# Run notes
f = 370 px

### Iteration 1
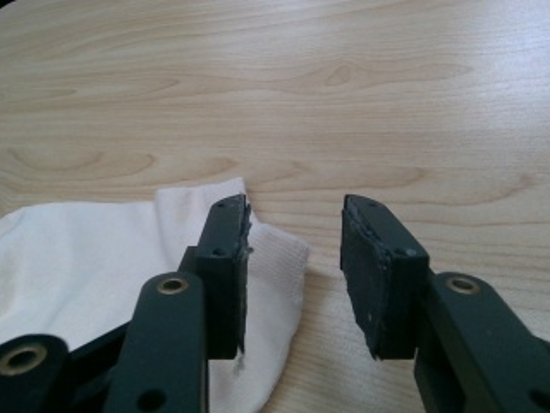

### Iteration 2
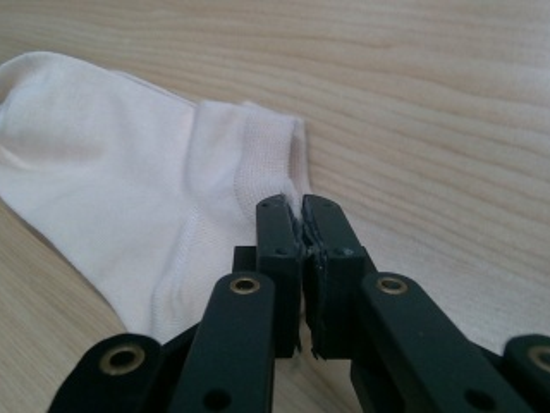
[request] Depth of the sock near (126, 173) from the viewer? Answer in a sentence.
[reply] It's 6.3 inches away.
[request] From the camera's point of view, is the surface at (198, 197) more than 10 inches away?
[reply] no
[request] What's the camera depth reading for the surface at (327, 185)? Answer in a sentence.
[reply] The camera is 5.5 inches from the surface at (327, 185).
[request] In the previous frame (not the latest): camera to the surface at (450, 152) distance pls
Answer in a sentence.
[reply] The depth is 5.6 inches.
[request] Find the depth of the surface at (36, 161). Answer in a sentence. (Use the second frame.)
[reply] The depth is 7.0 inches.
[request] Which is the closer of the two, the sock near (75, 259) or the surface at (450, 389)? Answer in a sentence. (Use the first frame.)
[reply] The surface at (450, 389) is the nearer one.
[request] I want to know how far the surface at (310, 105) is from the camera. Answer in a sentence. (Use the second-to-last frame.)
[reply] The depth is 7.1 inches.
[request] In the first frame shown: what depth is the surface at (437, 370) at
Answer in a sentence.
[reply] It's roughly 2.6 inches from the lens.
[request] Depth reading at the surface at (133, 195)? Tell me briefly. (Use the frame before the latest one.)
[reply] 7.4 inches from the camera.
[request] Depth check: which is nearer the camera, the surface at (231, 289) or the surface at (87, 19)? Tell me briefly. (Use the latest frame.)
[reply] Closer: the surface at (231, 289)
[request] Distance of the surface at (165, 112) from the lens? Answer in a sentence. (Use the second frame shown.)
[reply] The surface at (165, 112) sits about 6.7 inches away.
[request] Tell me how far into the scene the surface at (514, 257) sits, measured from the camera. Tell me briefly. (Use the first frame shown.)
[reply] Around 4.5 inches.
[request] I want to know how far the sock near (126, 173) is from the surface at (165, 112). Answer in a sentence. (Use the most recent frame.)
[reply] It comes to 1.3 inches.
